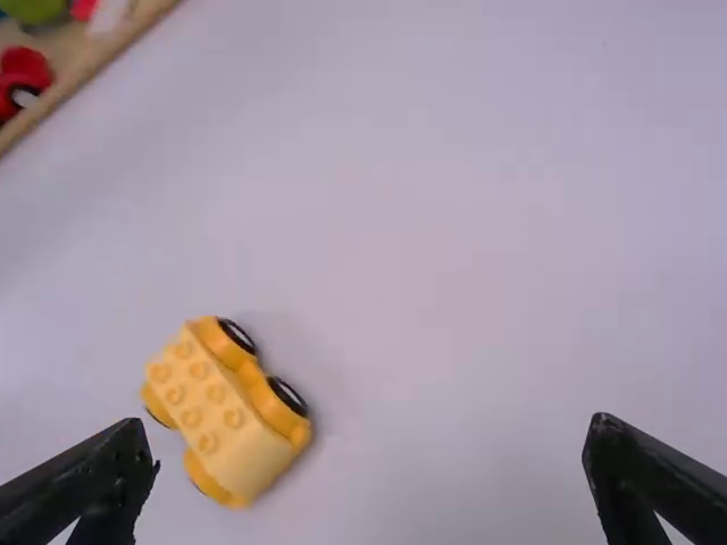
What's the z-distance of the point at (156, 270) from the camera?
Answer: 30.3 centimetres.
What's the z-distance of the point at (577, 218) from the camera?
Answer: 24.1 centimetres.
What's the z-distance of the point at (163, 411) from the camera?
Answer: 22.6 centimetres.
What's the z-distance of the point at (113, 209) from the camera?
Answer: 33.7 centimetres.
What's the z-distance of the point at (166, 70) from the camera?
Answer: 38.9 centimetres.
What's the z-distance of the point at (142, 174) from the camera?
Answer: 34.4 centimetres.
